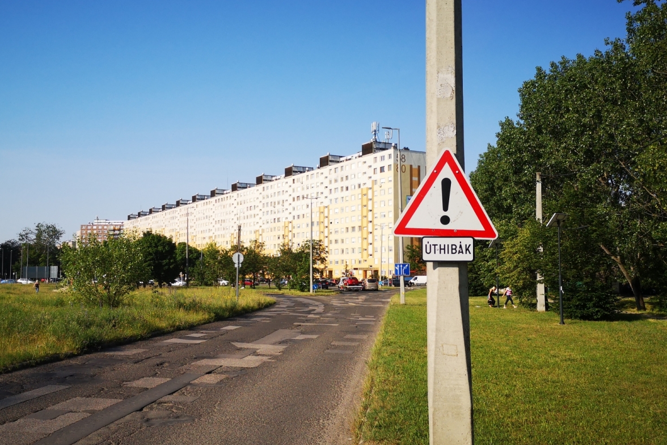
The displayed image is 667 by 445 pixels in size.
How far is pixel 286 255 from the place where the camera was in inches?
2901

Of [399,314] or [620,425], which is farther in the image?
[399,314]

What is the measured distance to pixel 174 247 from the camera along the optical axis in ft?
258

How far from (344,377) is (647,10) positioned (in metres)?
19.8

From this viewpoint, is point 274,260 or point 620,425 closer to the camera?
point 620,425

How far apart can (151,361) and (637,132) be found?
2574 centimetres

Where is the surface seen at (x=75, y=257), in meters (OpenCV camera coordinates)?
(-10.08, 1.38, 23.10)

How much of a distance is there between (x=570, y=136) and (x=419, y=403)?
30151 millimetres

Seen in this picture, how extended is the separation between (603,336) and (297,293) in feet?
154

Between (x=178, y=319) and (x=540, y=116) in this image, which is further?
(x=540, y=116)

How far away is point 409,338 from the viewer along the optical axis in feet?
53.2

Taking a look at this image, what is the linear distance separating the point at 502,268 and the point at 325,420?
2690 centimetres

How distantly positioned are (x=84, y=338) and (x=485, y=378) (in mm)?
9712

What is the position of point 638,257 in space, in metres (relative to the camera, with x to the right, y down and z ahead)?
(16.30, 1.85, 32.77)

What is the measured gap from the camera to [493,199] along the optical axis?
150 ft

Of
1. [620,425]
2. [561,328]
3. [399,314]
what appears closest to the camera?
[620,425]

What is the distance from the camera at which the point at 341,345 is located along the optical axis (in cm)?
1605

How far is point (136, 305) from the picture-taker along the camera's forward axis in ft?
77.6

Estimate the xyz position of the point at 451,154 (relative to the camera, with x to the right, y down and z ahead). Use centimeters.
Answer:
(87, -50, 443)

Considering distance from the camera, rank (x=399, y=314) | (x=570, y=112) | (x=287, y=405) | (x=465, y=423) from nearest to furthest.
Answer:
1. (x=465, y=423)
2. (x=287, y=405)
3. (x=399, y=314)
4. (x=570, y=112)

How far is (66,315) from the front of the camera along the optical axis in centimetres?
1700

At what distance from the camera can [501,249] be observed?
3897 centimetres

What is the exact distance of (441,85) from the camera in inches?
178
